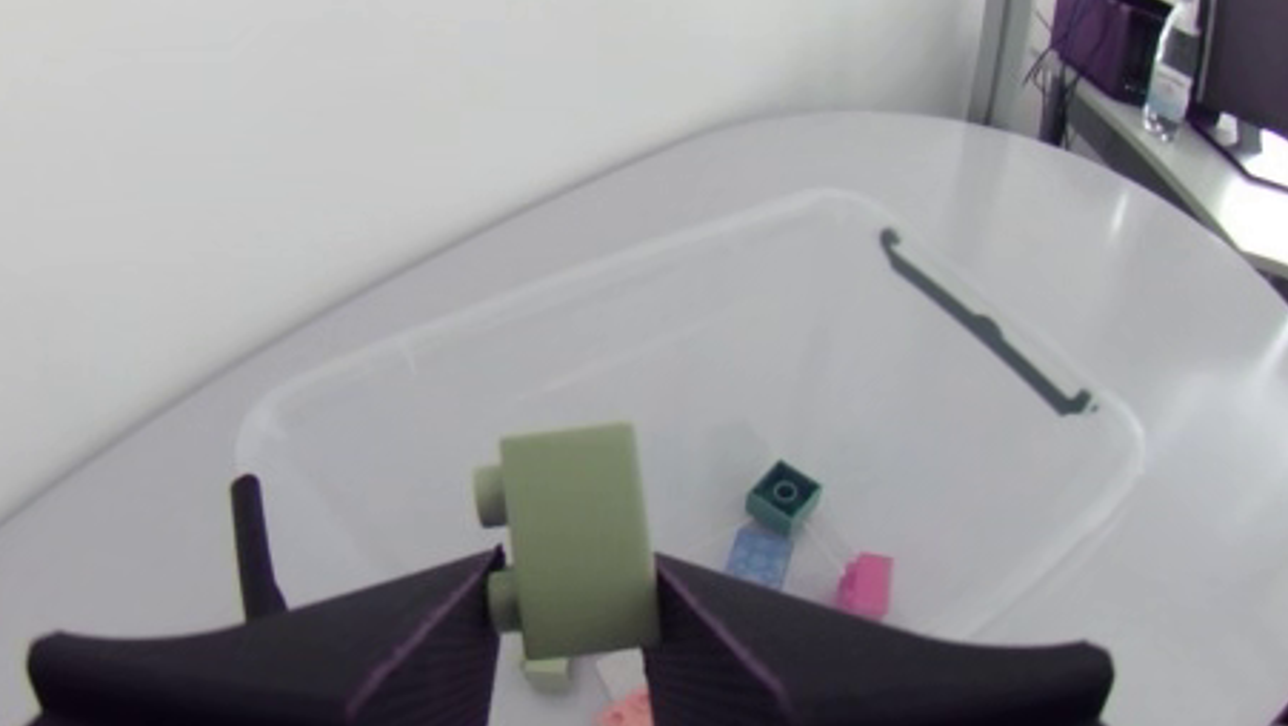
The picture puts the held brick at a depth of 9.2 cm.
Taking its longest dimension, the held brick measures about 3.3 cm.
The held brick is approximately 2.0 cm in width.
